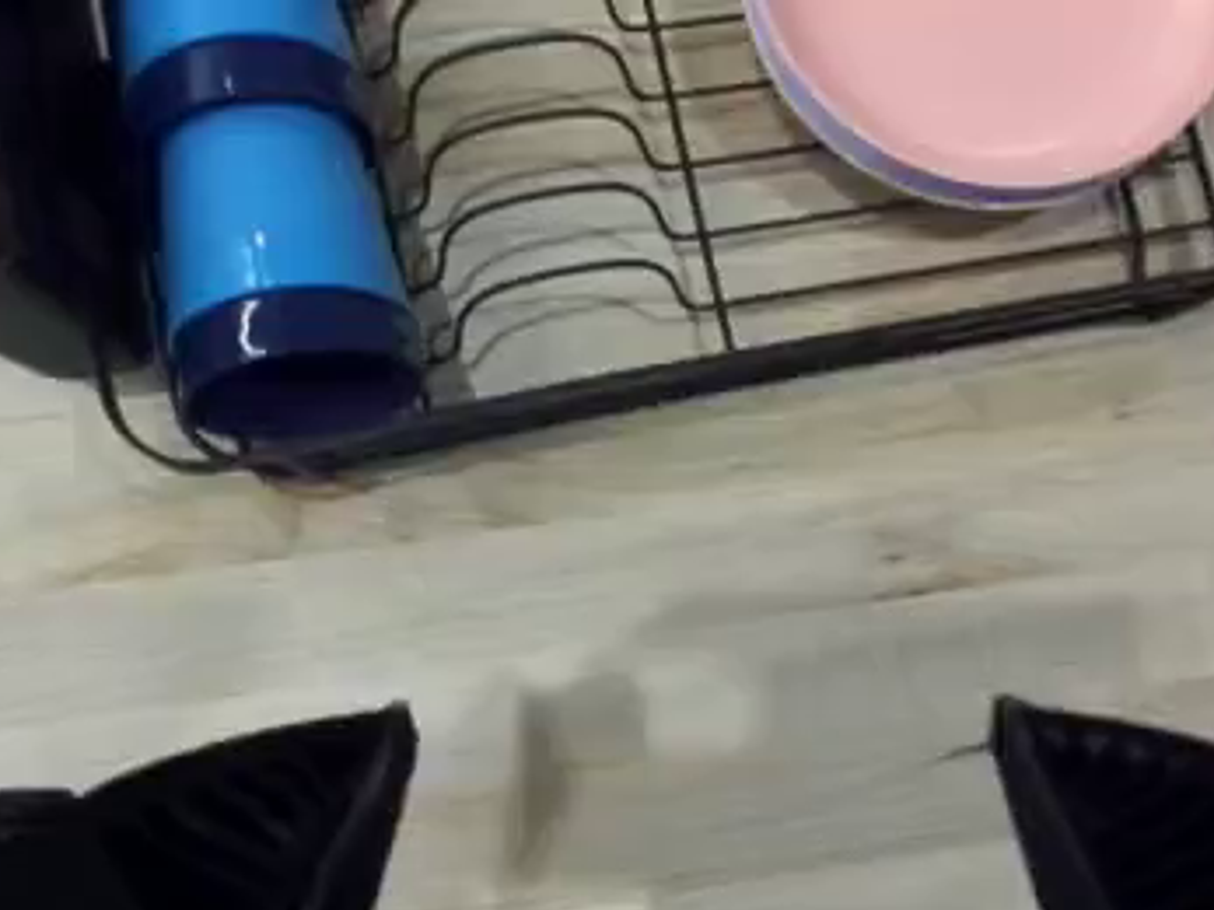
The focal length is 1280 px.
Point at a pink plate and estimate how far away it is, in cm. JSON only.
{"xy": [1009, 92], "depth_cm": 44.4}
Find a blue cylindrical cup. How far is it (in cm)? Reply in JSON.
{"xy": [295, 355], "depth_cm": 37.0}
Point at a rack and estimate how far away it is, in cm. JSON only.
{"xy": [652, 257], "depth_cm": 47.3}
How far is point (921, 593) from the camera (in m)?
0.466
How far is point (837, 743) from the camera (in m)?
0.458
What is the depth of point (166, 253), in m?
0.385
